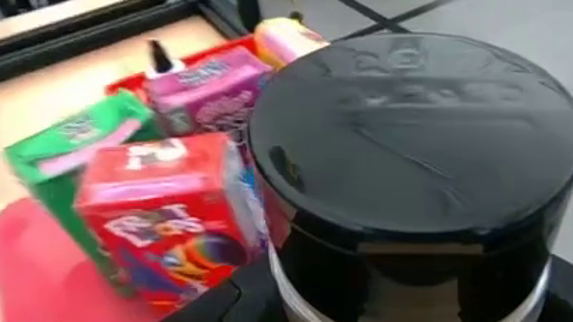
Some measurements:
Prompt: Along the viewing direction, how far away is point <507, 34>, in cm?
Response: Point <507, 34> sits about 197.1 cm away.

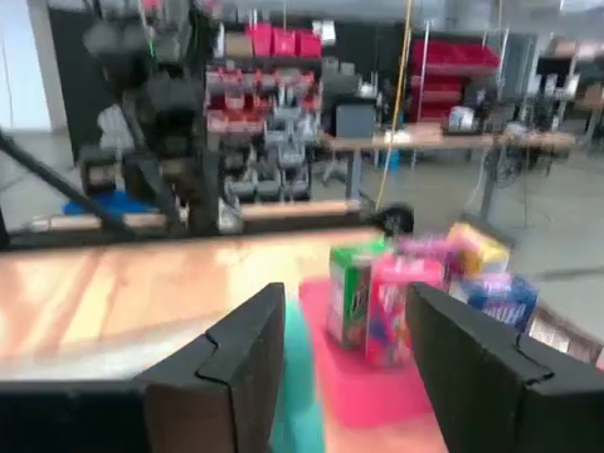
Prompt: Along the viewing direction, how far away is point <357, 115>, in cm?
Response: Point <357, 115> sits about 233.9 cm away.

